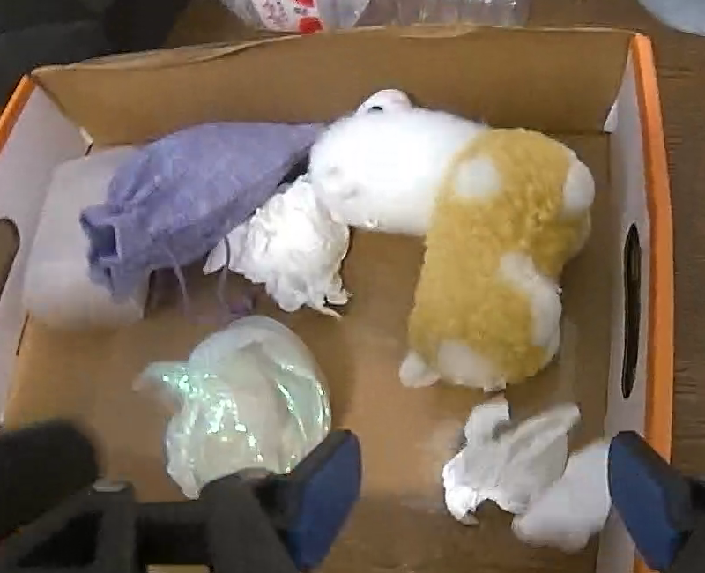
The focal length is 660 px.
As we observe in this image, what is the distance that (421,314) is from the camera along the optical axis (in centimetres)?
24.1

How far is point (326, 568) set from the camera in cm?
24.4

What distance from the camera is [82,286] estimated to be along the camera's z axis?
0.291 m

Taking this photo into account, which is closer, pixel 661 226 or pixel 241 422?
pixel 661 226

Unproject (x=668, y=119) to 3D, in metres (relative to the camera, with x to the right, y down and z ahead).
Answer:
(0.155, -0.085, 0.294)

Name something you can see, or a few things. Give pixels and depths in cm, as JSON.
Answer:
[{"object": "shiny iridescent wrap", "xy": [248, 396], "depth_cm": 22.6}, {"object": "purple cloth pouch", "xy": [195, 193], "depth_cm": 26.4}, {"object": "white-and-tan plush toy", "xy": [486, 255], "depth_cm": 22.7}]

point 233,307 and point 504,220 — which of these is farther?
point 233,307

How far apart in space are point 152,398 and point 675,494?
0.256 m

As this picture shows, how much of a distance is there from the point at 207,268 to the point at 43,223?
10.4 cm

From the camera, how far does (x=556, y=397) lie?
248mm

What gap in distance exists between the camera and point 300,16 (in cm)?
34.8

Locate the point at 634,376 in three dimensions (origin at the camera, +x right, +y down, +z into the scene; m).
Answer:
(0.091, 0.030, 0.199)

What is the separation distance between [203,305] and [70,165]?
0.110 metres

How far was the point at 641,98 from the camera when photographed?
221 mm

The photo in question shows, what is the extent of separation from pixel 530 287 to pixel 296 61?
0.154 m

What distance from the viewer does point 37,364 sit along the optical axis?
0.326 m

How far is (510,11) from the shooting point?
11.62 inches

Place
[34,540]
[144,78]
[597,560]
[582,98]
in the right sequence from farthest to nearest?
1. [144,78]
2. [582,98]
3. [597,560]
4. [34,540]
